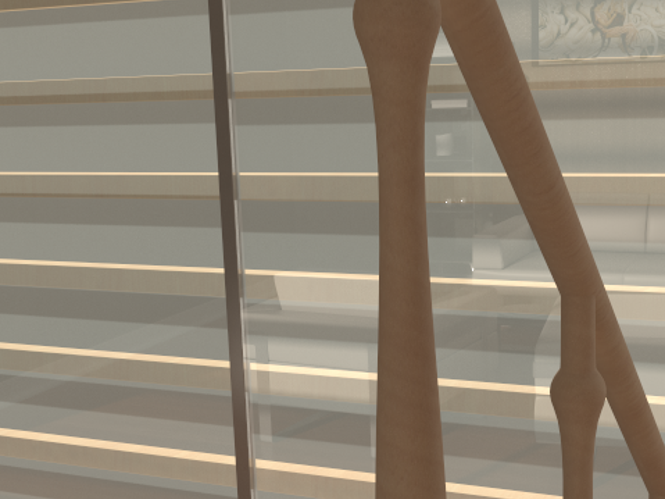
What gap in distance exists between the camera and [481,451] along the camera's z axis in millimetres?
3512

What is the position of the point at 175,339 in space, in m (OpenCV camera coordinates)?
(-0.50, 0.29, 3.93)

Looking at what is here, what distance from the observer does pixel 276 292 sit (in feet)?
12.2

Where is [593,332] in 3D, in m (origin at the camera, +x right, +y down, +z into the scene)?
(0.24, 0.08, 1.13)

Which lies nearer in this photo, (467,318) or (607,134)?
(607,134)

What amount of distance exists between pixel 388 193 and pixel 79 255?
3.42 meters

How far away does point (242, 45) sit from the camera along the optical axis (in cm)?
363

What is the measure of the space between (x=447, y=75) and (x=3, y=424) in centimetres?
206

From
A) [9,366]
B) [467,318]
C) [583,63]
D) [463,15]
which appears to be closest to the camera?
[463,15]

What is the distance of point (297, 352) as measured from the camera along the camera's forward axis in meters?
3.72

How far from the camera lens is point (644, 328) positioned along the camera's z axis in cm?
326

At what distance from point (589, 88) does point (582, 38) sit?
0.42 feet

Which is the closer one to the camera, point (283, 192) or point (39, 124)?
point (283, 192)

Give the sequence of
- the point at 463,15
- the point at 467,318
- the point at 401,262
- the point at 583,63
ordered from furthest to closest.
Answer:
the point at 467,318
the point at 583,63
the point at 463,15
the point at 401,262

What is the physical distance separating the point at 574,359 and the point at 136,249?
9.62 ft

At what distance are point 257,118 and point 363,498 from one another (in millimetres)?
1180

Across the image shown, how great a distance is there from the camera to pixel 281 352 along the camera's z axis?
3.74 meters

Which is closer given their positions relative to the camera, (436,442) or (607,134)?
(436,442)

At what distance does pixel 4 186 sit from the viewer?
4.13 metres

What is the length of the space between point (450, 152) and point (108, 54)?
1.17 m

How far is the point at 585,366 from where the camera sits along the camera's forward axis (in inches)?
44.6

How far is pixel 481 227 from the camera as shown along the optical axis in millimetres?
3405

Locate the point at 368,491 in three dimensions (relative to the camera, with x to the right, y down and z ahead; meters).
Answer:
(0.11, 0.73, 3.69)
